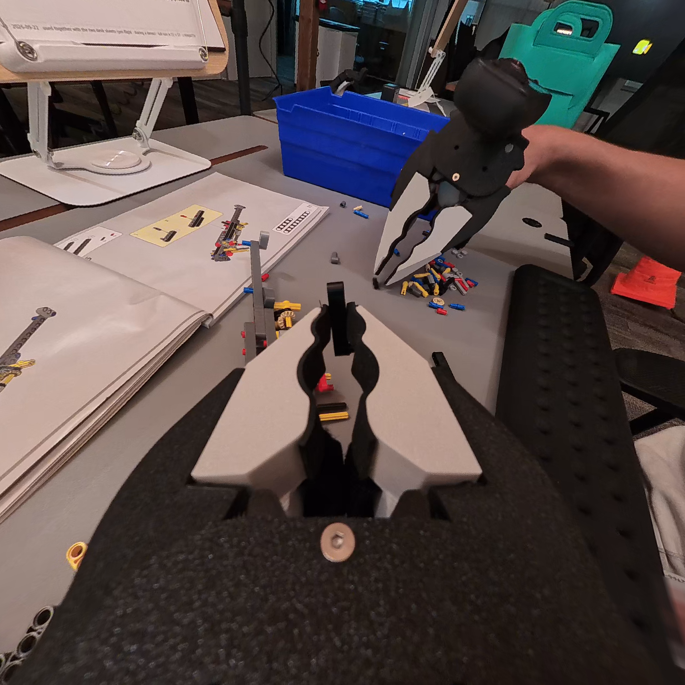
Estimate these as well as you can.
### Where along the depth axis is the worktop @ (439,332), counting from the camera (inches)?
11.5

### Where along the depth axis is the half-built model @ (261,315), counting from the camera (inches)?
9.3

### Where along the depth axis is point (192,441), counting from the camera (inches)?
2.8

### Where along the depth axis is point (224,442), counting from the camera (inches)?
2.8

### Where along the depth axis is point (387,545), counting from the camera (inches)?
1.9

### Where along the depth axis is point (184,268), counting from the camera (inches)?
11.4

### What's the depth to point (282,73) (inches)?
185.1

